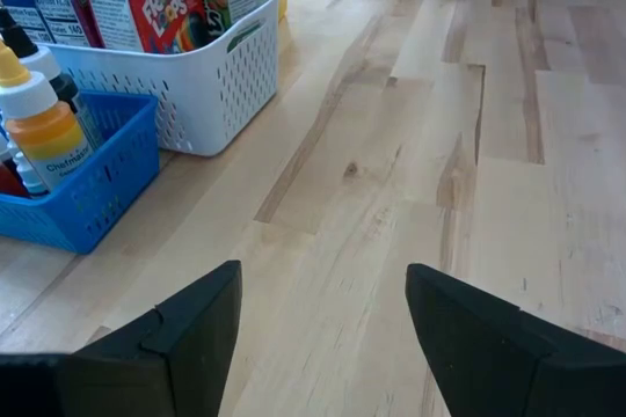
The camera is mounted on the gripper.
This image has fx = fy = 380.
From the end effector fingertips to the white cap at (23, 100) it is 0.187 m.
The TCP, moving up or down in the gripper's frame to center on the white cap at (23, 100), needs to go 0.044 m up.
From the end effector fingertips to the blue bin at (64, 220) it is 0.167 m.
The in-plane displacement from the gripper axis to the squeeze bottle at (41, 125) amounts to 0.146 m left and 0.031 m up.
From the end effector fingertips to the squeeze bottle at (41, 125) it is 0.184 m.
